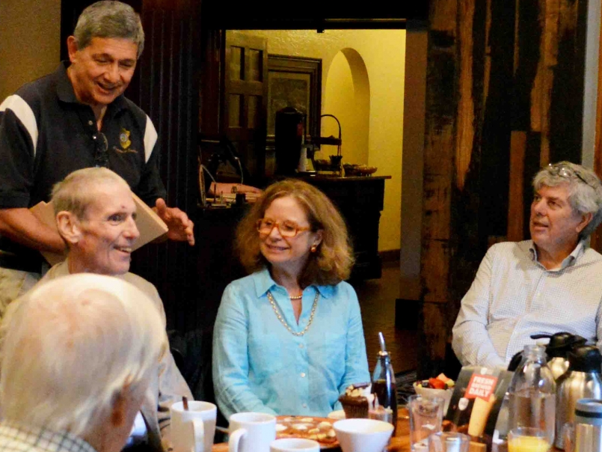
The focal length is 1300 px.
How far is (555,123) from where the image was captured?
500cm

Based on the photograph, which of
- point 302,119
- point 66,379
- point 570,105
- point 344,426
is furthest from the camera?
point 302,119

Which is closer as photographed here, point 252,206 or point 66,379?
point 66,379

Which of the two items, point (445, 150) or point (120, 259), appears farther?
point (445, 150)

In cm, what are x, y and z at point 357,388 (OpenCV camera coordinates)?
(14, 39, 316)

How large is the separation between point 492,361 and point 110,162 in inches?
53.1

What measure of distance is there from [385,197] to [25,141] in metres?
11.6

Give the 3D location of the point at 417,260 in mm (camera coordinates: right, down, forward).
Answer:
(1001, 291, 11133)

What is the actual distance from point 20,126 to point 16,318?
219 centimetres

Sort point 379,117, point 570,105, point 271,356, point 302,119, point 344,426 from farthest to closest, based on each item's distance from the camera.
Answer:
1. point 379,117
2. point 302,119
3. point 570,105
4. point 271,356
5. point 344,426

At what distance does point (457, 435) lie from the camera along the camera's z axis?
8.40ft

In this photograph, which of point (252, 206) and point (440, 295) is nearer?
point (252, 206)

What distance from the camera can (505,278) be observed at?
169 inches

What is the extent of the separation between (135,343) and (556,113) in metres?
3.50

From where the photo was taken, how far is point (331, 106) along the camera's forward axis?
15.4 metres

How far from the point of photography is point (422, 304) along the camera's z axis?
17.4ft

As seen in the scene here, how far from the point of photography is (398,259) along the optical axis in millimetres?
13921

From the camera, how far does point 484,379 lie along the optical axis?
3055 millimetres

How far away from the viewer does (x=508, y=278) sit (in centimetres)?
428

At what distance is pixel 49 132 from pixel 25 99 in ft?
0.39

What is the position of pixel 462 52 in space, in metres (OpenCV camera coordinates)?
(0.64, -0.69, 5.18)

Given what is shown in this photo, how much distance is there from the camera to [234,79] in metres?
12.8

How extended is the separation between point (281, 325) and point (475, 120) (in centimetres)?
189
